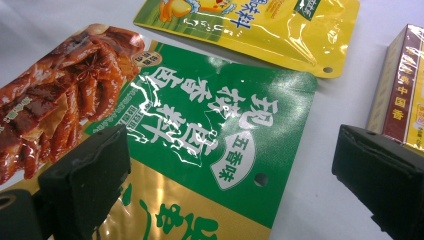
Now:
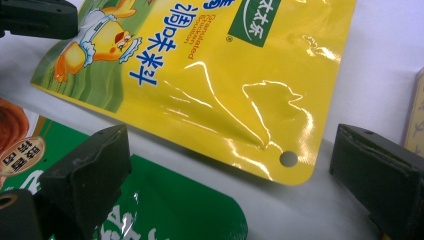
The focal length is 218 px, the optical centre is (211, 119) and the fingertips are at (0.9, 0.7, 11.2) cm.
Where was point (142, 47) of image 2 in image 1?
[238, 8]
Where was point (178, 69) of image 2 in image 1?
[265, 22]
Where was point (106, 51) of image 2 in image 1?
[210, 6]
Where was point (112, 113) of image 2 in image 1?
[214, 42]
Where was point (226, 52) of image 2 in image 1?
[293, 18]
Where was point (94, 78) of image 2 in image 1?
[198, 21]
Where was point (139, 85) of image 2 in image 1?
[236, 28]
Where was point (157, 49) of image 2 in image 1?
[248, 11]
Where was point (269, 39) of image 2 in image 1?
[314, 18]
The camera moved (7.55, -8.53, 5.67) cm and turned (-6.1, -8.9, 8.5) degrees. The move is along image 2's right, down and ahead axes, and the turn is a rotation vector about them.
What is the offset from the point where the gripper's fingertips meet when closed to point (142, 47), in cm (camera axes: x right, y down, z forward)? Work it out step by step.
Match in image 1: (238, 8)
Lens distortion: small
With the camera's turn undone = (238, 8) rotated by (6.1, 8.9, -8.5) degrees = (256, -32)
Disparity in x = 256 - 142 = 114 px
Pixels from centre = 256 - 211 = 45 px
Depth = (focal length · move right - pixels from centre · move ahead) / disparity = (218 · 7.55 - 45 · 5.67) / 114 = (1645.9 - 255.15) / 114 = 1390.75 / 114 = 12.2 cm
Right of the camera = (x - centre x) · depth / focal length = (142 - 211) · 12.2 / 218 = -3.9 cm
Down from the camera = (y - centre y) · depth / focal length = (47 - 119) · 12.2 / 218 = -4.0 cm
Offset = (right, down, depth) - fingertips = (-3.9, -4.0, 12.2) - (0.9, 0.7, 11.2) = (-4.8, -4.7, 1.0) cm
Between the fingers? no
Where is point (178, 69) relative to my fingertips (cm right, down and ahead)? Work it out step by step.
Match in image 1: (265, 22)
Lens distortion: small
With the camera's turn undone = (265, 22) rotated by (6.1, 8.9, -8.5) degrees = (288, -24)
Disparity in x = 288 - 178 = 110 px
Pixels from centre = 288 - 211 = 77 px
Depth = (focal length · move right - pixels from centre · move ahead) / disparity = (218 · 7.55 - 77 · 5.67) / 110 = (1645.9 - 436.59) / 110 = 1209.31 / 110 = 11.0 cm
Right of the camera = (x - centre x) · depth / focal length = (178 - 211) · 11.0 / 218 = -1.7 cm
Down from the camera = (y - centre y) · depth / focal length = (69 - 119) · 11.0 / 218 = -2.5 cm
Offset = (right, down, depth) - fingertips = (-1.7, -2.5, 11.0) - (0.9, 0.7, 11.2) = (-2.6, -3.2, -0.2) cm
Between the fingers? no
